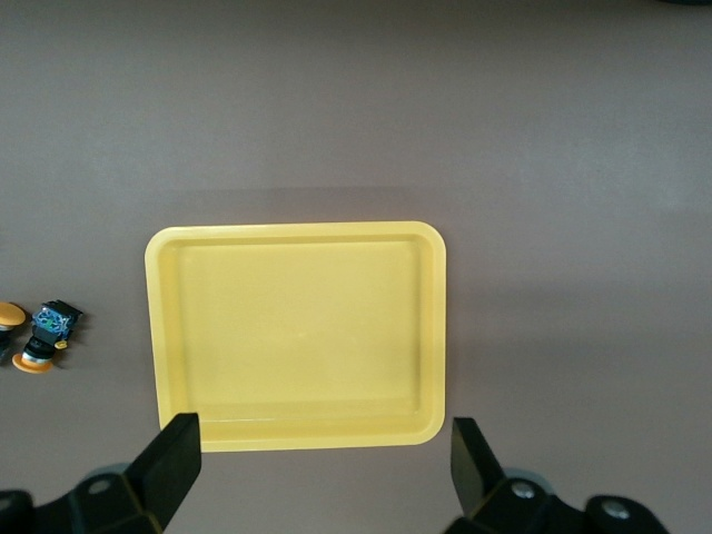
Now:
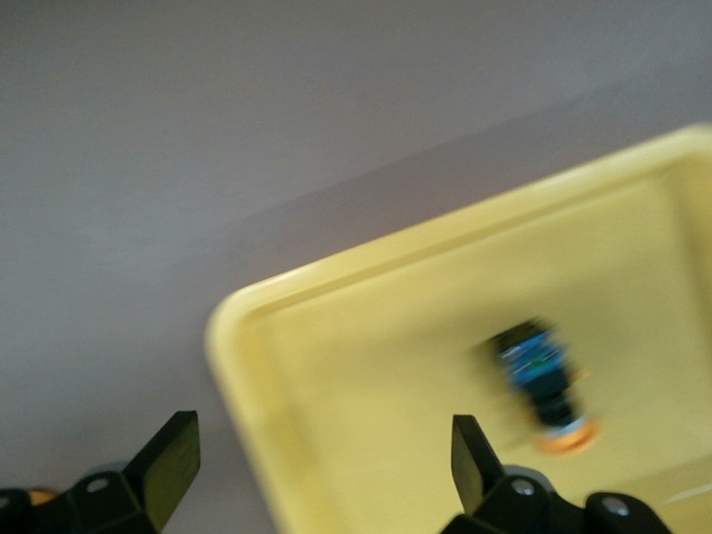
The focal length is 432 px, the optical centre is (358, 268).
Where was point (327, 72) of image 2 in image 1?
[255, 128]
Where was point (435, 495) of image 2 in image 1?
[245, 375]
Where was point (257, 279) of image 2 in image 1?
[183, 225]
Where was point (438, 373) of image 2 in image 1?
[267, 307]
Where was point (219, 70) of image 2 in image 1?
[198, 107]
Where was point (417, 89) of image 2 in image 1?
[300, 153]
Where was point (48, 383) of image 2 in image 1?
[44, 244]
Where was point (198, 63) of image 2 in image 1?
[188, 99]
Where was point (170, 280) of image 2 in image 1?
[135, 210]
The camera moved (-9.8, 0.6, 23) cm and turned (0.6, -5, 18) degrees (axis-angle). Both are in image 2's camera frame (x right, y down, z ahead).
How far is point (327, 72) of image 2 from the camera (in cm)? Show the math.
In image 1: (255, 128)
Lens distortion: small
With the camera's turn undone = (255, 128) rotated by (-0.6, 5, -18) degrees = (257, 168)
Disparity in y = 168 - 72 = 96 px
Pixels from centre = 168 - 268 = -100 px
Depth = (focal length * move down - pixels from centre * move ahead) / disparity = (432 * 0.6 - (-100) * 23) / 96 = (259.2 - (-2300)) / 96 = 2559.2 / 96 = 26.7 cm
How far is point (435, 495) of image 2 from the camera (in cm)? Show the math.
In image 1: (245, 375)
Lens distortion: small
With the camera's turn undone = (245, 375) rotated by (-0.6, 5, -18) degrees = (322, 402)
Disparity in x = 322 - 435 = -113 px
Pixels from centre = 322 - 358 = -36 px
Depth = (focal length * move right - pixels from centre * move ahead) / disparity = (432 * (-9.8) - (-36) * 23) / (-113) = (-4233.6 - (-828)) / (-113) = -3405.6 / (-113) = 30.1 cm
